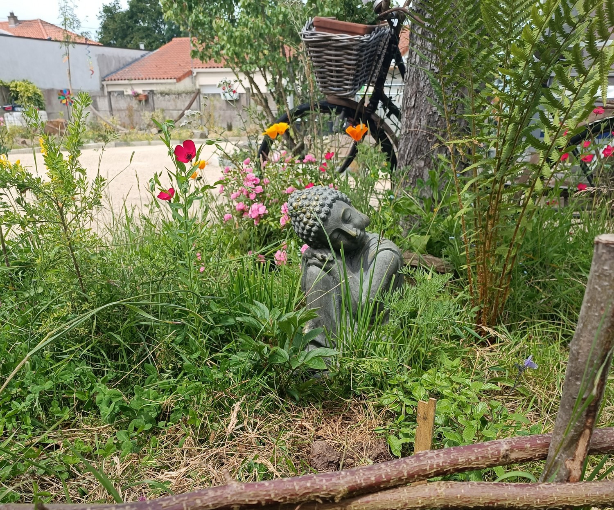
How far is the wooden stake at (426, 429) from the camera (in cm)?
130.3
